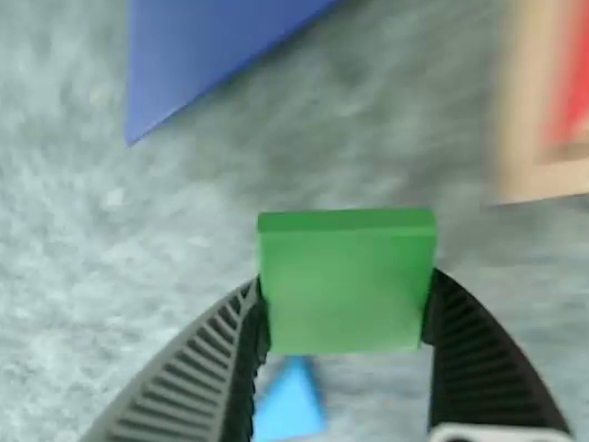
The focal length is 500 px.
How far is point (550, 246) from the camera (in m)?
0.148
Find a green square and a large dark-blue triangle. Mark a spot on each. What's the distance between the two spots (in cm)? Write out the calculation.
Green square: at (345, 274), depth: about 11.0 cm
Large dark-blue triangle: at (203, 19), depth: about 10.2 cm
Gap across the image: about 6.0 cm
Depth gap = 11.0 - 10.2 = 0.8 cm
Straight-line distance = sqrt(gap across the image^2 + depth gap^2) = sqrt(6.0^2 + 0.8^2) = 6.1 cm
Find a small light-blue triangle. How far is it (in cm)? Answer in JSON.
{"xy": [289, 411], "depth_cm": 17.1}
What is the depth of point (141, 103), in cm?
11.1
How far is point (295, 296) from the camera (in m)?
0.114
